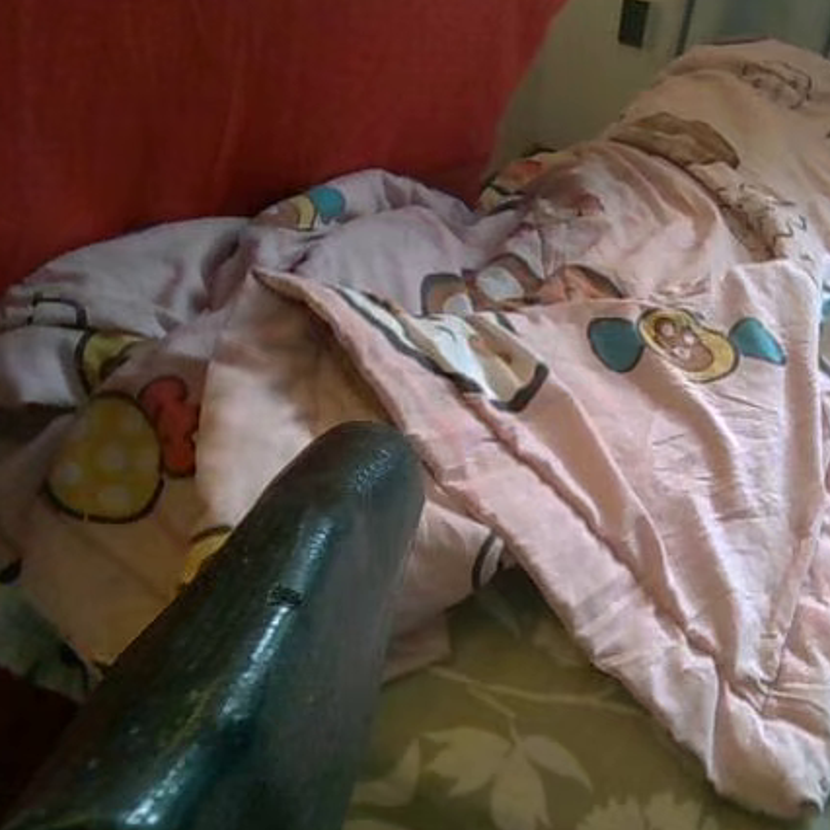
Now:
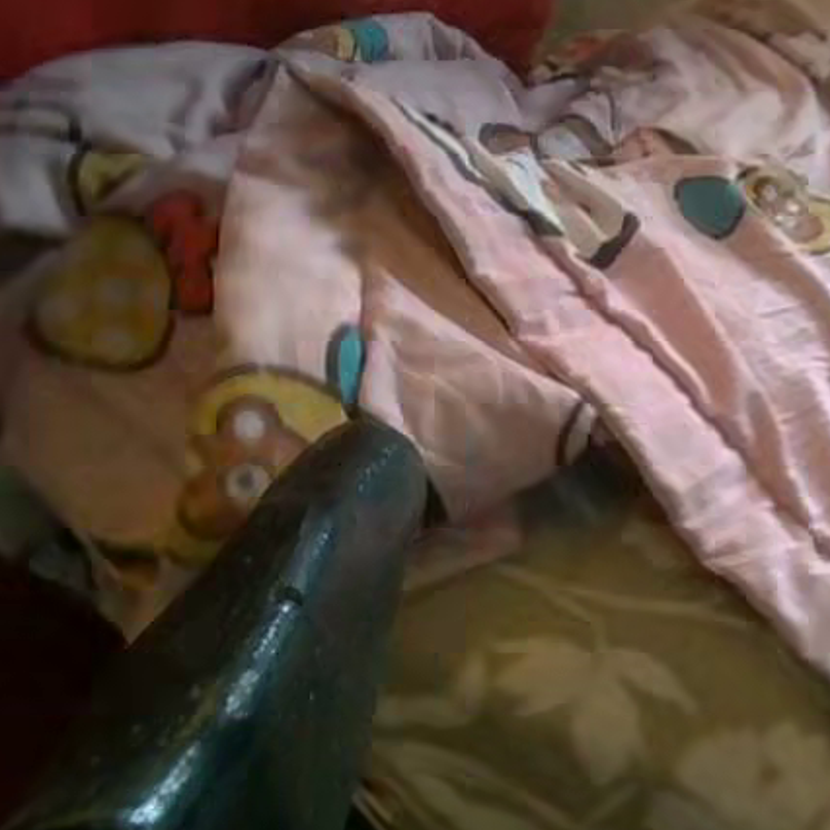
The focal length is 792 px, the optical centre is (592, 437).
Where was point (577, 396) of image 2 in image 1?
[488, 531]
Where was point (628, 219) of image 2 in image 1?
[539, 368]
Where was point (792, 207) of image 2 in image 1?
[688, 339]
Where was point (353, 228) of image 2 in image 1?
[307, 399]
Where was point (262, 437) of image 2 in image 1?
hidden
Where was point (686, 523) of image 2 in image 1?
[579, 631]
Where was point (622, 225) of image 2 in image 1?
[534, 373]
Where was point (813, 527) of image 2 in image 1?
[688, 627]
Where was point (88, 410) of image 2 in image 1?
[92, 556]
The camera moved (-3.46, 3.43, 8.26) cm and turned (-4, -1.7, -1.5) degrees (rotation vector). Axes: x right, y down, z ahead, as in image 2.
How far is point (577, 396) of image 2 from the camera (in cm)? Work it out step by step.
In image 1: (488, 531)
Lens distortion: small
With the camera's turn undone = (488, 531) rotated by (4, 1.7, 1.5) degrees = (511, 473)
Shift in y = 473 - 396 = 77 px
Pixels from centre = 473 - 437 = 36 px
Depth = (focal length * move down - pixels from centre * move ahead) / shift = (792 * 3.43 - 36 * 8.26) / 77 = (2716.56 - 297.36) / 77 = 2419.2 / 77 = 31.4 cm
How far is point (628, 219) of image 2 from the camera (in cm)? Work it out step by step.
In image 1: (539, 368)
Lens distortion: small
With the camera's turn undone = (539, 368) rotated by (4, 1.7, 1.5) degrees = (565, 311)
Shift in y = 311 - 219 = 92 px
Pixels from centre = 311 - 437 = -126 px
Depth = (focal length * move down - pixels from centre * move ahead) / shift = (792 * 3.43 - (-126) * 8.26) / 92 = (2716.56 - (-1040.76)) / 92 = 3757.32 / 92 = 40.8 cm
